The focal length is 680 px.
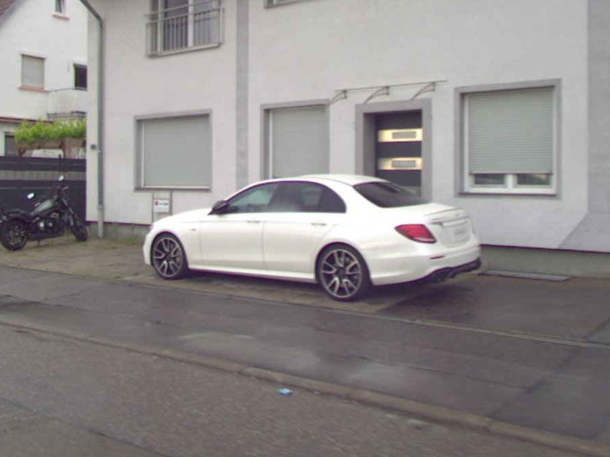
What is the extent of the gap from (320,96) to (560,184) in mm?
4133

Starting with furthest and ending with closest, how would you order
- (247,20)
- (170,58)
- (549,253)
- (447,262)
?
1. (170,58)
2. (247,20)
3. (549,253)
4. (447,262)

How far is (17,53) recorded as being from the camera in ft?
73.4

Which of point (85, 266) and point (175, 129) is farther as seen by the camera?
point (175, 129)

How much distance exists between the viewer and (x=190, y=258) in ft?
31.3

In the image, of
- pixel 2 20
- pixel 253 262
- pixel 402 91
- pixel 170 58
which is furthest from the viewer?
pixel 2 20

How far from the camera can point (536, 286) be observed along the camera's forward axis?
32.8 ft

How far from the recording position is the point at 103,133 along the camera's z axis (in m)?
15.1

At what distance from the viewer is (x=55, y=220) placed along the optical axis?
1413cm

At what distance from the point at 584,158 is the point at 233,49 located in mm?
6565

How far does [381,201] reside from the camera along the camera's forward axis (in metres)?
8.00

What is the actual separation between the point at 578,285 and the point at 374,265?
11.1ft

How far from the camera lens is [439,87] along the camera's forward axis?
1053 cm

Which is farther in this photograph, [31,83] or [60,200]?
[31,83]

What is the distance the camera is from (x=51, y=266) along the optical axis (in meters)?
10.8

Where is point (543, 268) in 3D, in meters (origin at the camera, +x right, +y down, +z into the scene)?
(3.22, 0.52, 9.72)

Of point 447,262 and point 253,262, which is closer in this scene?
point 447,262

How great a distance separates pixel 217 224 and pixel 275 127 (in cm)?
385

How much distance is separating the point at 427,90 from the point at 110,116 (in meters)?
7.60

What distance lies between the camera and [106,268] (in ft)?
34.9

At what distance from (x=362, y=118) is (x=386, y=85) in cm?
66

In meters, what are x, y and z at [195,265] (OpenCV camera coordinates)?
(-1.63, 0.53, 10.08)

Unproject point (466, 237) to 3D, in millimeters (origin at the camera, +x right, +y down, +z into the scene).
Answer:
(1869, 87, 8223)
